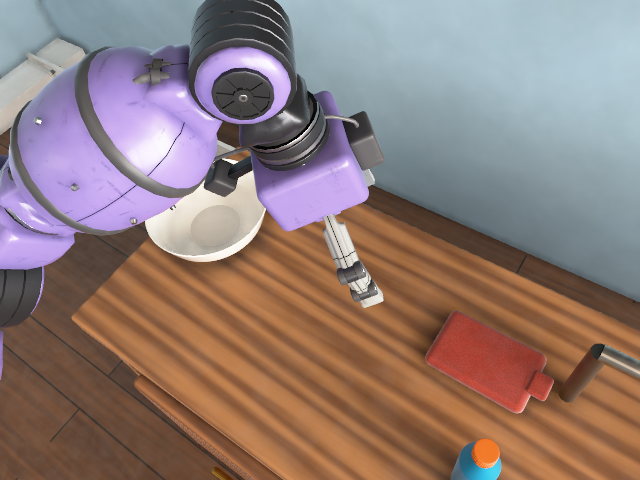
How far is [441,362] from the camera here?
94.0 centimetres

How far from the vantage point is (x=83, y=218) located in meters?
0.396

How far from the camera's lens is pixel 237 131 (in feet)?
8.177

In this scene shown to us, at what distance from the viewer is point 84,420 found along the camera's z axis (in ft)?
5.876

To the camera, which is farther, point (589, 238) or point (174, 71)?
point (589, 238)

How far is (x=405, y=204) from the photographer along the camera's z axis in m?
2.150

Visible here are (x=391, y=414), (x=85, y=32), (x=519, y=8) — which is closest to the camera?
(x=391, y=414)

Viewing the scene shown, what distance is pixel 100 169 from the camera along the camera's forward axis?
36.3 centimetres

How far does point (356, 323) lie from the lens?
1.027 metres

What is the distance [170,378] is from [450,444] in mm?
511

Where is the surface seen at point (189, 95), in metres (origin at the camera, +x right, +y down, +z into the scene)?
(-0.086, -0.096, 0.359)

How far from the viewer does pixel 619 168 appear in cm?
147.0

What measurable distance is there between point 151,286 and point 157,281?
0.62 inches

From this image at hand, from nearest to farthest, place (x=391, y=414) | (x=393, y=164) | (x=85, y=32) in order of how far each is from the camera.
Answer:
(x=391, y=414)
(x=393, y=164)
(x=85, y=32)

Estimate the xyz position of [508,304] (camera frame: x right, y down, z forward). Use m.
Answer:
(0.353, 0.121, 1.015)

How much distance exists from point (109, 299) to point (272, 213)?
0.806 m

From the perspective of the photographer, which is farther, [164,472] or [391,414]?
[164,472]

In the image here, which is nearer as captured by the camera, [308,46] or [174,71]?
[174,71]

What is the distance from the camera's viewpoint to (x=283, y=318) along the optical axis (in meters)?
1.050

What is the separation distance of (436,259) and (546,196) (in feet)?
2.625

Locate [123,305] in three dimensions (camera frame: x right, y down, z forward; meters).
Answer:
(-0.401, 0.134, 1.107)

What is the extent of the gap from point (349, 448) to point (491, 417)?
24.2cm

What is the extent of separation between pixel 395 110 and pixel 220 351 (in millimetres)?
1113
